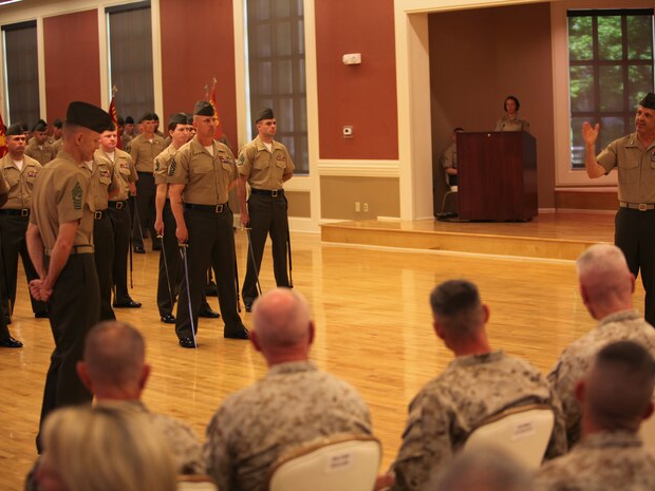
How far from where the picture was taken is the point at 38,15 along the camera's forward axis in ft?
60.2

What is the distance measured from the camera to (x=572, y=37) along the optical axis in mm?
14172

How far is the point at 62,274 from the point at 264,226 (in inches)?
147

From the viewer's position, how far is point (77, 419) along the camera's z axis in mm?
1852

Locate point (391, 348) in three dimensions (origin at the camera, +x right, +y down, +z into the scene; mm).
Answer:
(401, 650, 6859)

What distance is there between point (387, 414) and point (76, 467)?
3.64 meters

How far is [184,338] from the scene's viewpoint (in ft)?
23.4

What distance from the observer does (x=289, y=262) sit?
28.9ft

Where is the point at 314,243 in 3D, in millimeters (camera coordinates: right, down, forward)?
(-157, -25, 13050)

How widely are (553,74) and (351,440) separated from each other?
12.2 metres

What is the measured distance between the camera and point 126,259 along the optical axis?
28.7ft

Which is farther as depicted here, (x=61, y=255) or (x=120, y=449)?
(x=61, y=255)

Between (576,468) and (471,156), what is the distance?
10.2 m

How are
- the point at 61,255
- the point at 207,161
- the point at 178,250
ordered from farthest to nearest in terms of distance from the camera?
the point at 178,250 → the point at 207,161 → the point at 61,255

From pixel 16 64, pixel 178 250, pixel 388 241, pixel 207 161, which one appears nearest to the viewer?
pixel 207 161

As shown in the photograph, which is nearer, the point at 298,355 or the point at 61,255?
the point at 298,355

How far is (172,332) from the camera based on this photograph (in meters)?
7.73

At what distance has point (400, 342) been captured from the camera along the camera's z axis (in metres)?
7.05

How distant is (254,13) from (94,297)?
1053 cm

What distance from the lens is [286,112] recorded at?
1471 centimetres

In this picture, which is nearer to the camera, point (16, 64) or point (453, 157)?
point (453, 157)

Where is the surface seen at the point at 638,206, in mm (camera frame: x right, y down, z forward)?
(1875, -236, 6571)

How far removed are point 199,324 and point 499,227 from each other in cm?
487
